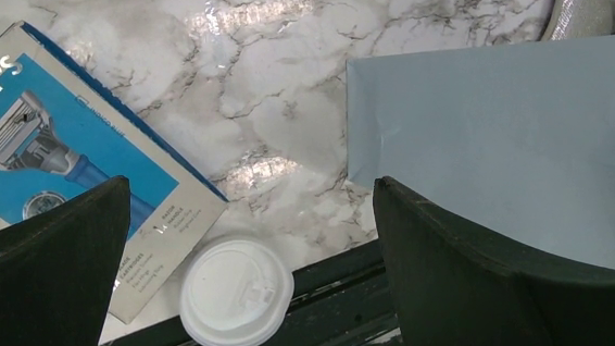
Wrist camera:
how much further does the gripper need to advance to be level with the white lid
42 millimeters
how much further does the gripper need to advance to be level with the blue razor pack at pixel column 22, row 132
94 millimeters
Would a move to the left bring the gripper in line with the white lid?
yes
